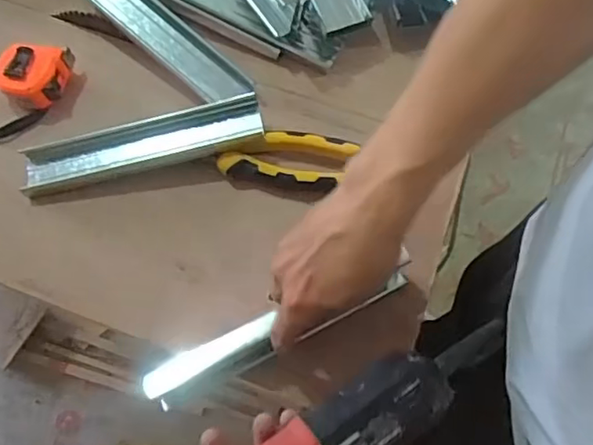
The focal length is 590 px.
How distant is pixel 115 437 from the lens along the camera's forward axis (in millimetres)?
1181

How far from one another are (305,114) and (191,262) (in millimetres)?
196

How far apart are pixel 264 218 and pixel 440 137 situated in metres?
0.229

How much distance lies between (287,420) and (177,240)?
0.213 m

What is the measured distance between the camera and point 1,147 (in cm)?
58.0

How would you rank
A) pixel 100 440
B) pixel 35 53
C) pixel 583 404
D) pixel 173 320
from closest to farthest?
pixel 583 404 → pixel 173 320 → pixel 35 53 → pixel 100 440

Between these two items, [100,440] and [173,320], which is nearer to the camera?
[173,320]

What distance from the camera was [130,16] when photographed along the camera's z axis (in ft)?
1.989

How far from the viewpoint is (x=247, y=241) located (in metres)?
0.549

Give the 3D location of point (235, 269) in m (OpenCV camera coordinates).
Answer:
(-0.056, 0.043, 0.536)

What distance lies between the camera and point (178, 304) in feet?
1.716

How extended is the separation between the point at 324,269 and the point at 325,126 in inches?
9.52

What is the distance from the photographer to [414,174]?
37.6cm

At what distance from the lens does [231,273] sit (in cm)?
53.4

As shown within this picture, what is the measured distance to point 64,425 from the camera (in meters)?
1.184

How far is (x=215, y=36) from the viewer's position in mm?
619

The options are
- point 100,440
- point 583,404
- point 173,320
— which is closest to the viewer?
point 583,404

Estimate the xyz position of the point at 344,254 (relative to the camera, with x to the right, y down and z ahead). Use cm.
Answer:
(3.2, 2.1, 40.1)

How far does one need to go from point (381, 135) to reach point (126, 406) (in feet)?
3.279

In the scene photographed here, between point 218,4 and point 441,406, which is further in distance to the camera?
point 218,4

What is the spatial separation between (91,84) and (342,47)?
270mm

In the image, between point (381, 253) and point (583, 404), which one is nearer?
point (583, 404)

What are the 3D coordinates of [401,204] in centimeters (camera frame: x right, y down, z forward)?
(6.7, -1.2, 38.5)
